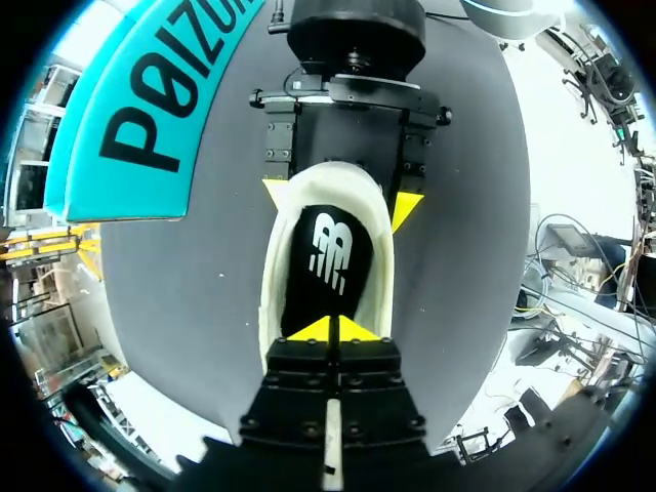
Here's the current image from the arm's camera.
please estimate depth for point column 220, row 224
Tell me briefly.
It's 20.8 cm away.
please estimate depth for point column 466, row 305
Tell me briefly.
It's 19.2 cm away.
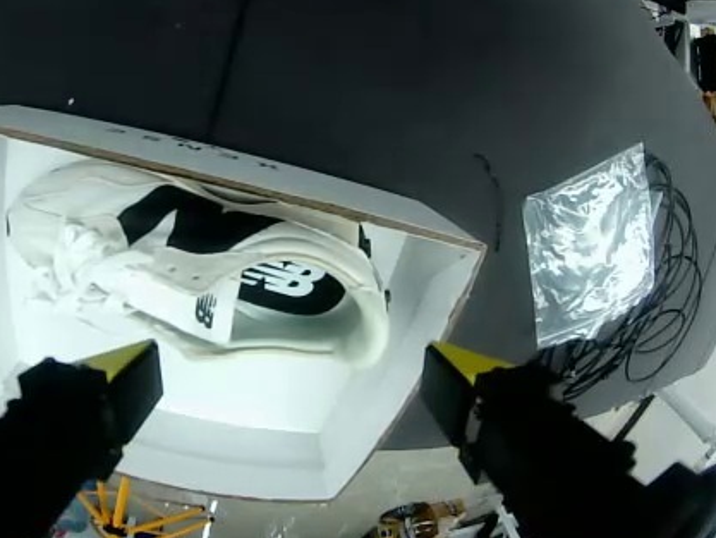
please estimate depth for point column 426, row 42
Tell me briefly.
It's 25.2 cm away.
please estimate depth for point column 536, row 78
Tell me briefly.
It's 29.0 cm away.
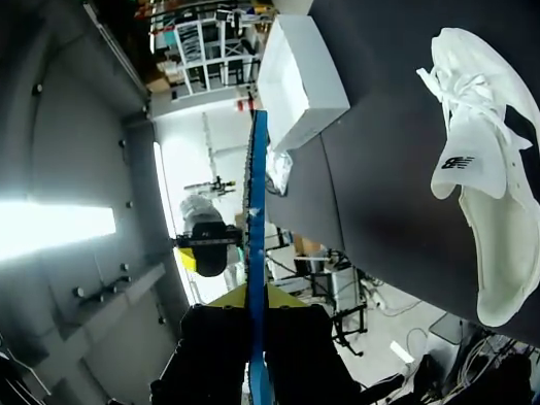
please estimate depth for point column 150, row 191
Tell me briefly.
It's 427.0 cm away.
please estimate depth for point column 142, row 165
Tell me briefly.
It's 422.8 cm away.
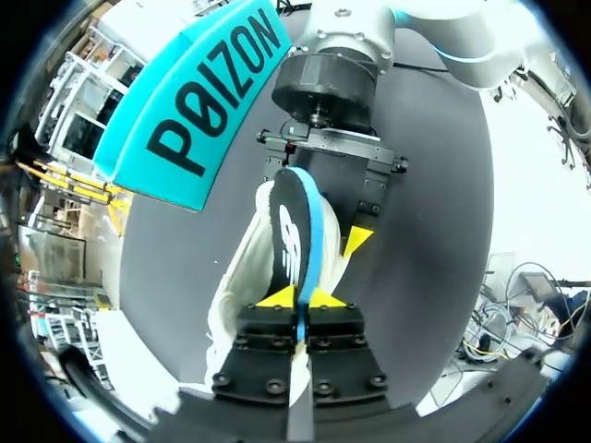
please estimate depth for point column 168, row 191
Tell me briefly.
It's 21.0 cm away.
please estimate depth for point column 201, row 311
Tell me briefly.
It's 24.9 cm away.
